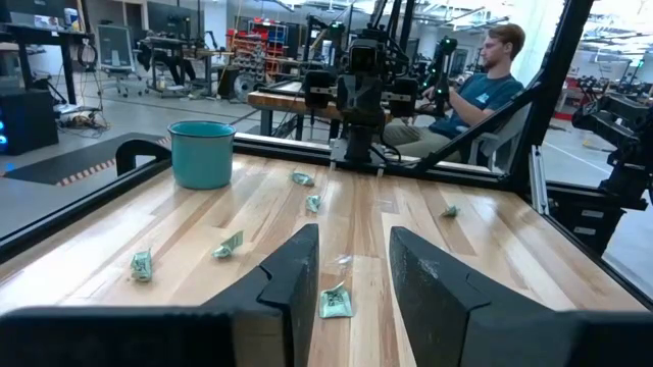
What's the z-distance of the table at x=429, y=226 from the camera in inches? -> Roughly 21 inches from the viewpoint.
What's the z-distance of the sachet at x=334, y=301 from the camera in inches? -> Roughly 14 inches from the viewpoint.
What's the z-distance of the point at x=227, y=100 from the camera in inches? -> Roughly 209 inches from the viewpoint.
